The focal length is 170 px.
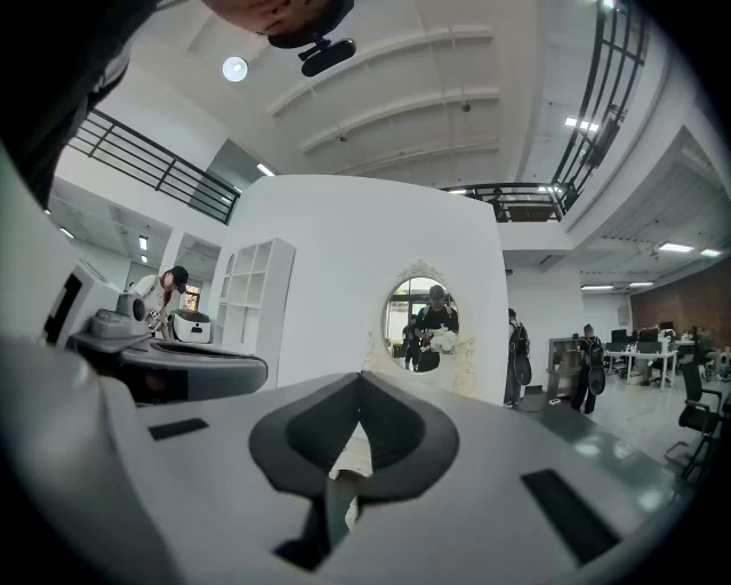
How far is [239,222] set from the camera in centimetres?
244.9

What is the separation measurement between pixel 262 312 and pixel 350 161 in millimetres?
5140

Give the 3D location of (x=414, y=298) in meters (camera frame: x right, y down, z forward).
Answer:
(0.301, 0.042, 0.986)

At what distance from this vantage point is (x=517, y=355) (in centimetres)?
193.7

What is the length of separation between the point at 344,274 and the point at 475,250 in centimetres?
86.1

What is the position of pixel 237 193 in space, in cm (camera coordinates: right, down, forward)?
(-273.6, -213.4, 295.7)

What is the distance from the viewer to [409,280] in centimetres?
100.8

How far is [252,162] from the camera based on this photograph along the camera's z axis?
358.6 centimetres

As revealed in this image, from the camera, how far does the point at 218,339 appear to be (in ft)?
5.050

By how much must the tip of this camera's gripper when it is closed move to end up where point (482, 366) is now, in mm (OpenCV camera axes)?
(622, 331, 634)

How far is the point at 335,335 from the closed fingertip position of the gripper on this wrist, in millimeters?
1085

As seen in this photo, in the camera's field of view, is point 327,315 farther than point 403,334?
Yes

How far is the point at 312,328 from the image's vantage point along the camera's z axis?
1257 mm

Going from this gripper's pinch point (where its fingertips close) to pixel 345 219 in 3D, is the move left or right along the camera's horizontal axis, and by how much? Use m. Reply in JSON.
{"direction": "left", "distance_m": 0.133}

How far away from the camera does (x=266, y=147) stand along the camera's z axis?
3264mm

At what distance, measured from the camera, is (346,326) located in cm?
112.0

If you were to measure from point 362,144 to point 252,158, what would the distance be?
9.775ft

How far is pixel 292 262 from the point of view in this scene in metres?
1.525

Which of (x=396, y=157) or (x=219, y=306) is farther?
(x=396, y=157)

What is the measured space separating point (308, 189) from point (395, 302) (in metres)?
1.587

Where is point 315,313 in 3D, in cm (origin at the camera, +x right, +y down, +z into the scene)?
(-35.5, 16.7, 126.8)

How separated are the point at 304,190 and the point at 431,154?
13.179 ft

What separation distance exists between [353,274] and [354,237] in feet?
0.978

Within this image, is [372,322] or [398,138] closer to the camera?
[372,322]

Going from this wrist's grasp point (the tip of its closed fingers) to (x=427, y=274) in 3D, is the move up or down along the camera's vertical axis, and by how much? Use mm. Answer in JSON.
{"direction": "up", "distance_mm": 150}

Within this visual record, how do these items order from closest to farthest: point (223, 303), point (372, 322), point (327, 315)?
point (372, 322), point (327, 315), point (223, 303)

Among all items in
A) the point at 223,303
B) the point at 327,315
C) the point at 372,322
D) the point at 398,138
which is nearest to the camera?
the point at 372,322
